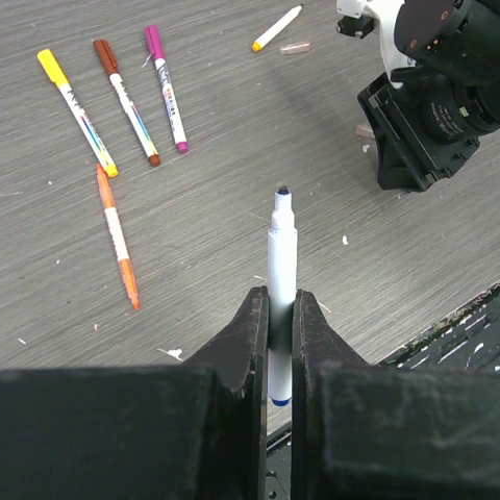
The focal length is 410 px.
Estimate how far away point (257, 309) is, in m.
0.119
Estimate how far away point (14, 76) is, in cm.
37.7
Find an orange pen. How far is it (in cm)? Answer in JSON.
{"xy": [106, 193], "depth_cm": 36.1}
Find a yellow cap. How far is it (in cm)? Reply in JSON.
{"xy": [46, 57], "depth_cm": 37.6}
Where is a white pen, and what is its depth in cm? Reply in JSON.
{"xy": [281, 234], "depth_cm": 11.9}
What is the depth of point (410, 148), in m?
0.337
